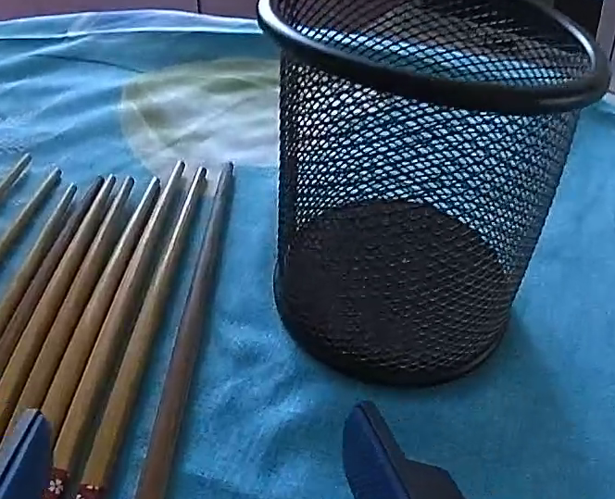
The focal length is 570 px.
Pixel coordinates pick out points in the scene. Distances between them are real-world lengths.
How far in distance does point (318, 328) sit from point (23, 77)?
0.261 metres

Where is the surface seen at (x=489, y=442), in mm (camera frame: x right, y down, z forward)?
(55, 54, 153)

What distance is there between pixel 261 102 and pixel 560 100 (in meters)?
0.203

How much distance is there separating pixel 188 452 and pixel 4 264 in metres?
0.109

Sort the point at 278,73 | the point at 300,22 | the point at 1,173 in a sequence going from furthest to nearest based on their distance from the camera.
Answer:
1. the point at 278,73
2. the point at 1,173
3. the point at 300,22

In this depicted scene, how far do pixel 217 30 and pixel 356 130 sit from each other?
0.818 feet

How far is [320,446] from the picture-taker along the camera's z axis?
0.151 metres

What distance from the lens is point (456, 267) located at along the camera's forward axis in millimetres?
141

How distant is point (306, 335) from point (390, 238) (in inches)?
2.00

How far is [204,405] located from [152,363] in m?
0.023

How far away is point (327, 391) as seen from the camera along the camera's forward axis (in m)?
0.165

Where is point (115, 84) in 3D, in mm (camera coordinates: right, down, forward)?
(-106, -95, 299)

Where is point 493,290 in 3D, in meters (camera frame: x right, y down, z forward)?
(0.051, 0.011, 0.150)

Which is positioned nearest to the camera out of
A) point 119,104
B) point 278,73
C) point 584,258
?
point 584,258

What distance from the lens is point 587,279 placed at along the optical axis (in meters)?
0.205

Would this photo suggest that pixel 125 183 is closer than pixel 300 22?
No

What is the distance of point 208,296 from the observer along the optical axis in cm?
18.9

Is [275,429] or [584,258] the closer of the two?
[275,429]

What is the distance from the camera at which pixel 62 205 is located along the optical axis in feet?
0.711

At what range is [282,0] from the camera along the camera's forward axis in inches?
5.55

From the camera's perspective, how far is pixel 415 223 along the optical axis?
132 millimetres

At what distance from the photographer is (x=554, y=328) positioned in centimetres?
18.6

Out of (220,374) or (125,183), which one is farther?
(125,183)
